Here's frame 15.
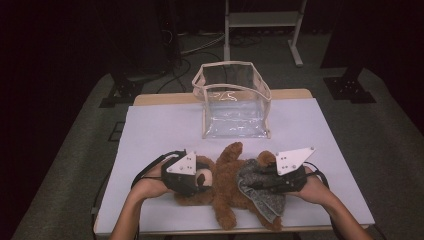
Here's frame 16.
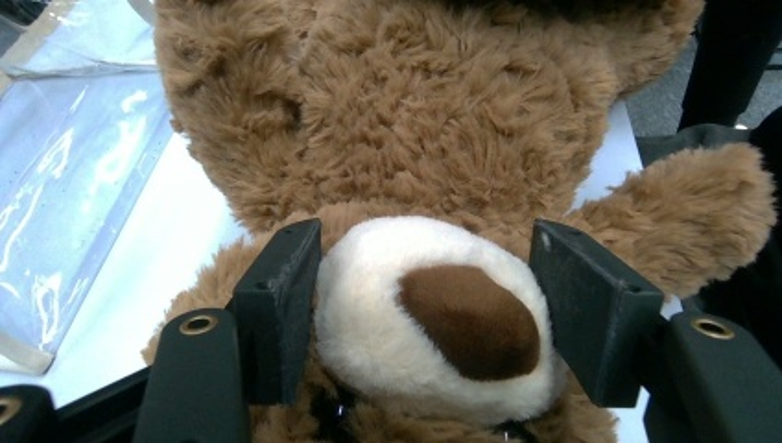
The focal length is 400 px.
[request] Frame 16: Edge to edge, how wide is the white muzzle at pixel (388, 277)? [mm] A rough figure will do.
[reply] 52 mm
